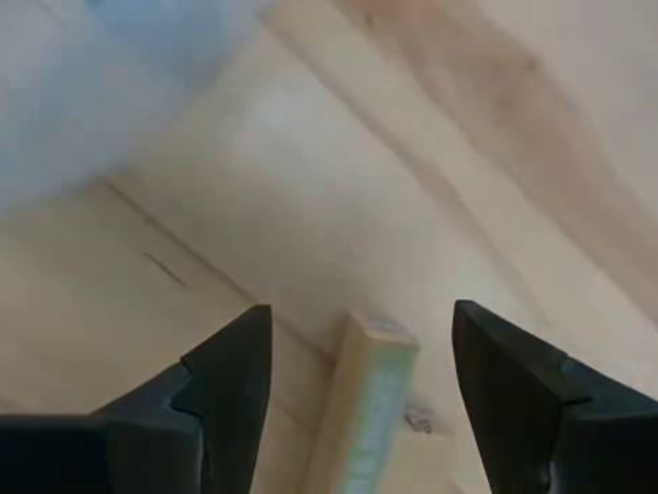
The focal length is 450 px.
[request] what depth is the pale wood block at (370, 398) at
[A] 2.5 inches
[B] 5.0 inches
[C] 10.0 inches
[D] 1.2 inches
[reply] B
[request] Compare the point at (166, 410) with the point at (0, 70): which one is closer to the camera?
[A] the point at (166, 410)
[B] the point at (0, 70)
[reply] A
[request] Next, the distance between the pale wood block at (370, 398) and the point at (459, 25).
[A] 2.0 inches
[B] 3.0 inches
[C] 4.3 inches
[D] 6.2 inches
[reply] C
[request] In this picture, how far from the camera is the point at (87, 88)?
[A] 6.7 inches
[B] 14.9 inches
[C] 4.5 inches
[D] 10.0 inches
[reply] C
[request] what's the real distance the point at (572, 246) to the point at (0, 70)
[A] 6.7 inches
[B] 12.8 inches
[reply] A
